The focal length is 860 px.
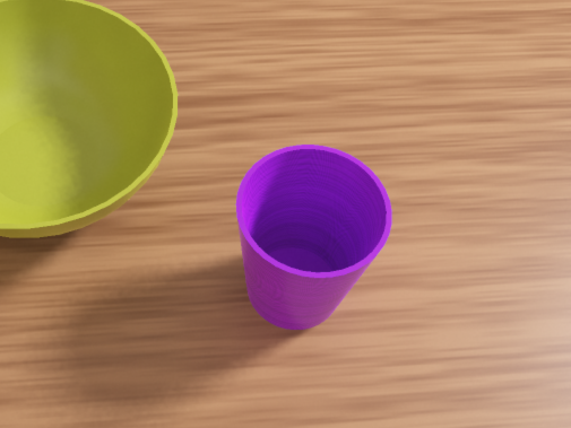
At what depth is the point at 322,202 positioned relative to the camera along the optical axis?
1.673 ft

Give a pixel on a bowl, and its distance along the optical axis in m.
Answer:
(27, 114), 0.577 m

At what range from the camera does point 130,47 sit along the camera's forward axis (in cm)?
55.9

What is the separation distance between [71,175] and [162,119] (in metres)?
0.07

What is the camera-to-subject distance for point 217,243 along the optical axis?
1.793 ft

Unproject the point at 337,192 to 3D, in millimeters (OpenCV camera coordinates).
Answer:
(30, -12, 498)

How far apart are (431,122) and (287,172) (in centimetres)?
16.9

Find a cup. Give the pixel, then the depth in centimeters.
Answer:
[308, 232], 53.3 centimeters

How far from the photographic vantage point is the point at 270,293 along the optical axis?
1.559 feet

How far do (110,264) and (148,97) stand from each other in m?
0.11

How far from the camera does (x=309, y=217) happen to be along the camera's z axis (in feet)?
1.72

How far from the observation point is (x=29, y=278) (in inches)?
20.43

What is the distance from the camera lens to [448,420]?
0.50 metres

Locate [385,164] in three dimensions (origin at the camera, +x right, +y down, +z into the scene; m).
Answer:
(0.068, -0.034, 0.593)

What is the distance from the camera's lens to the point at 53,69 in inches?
22.84
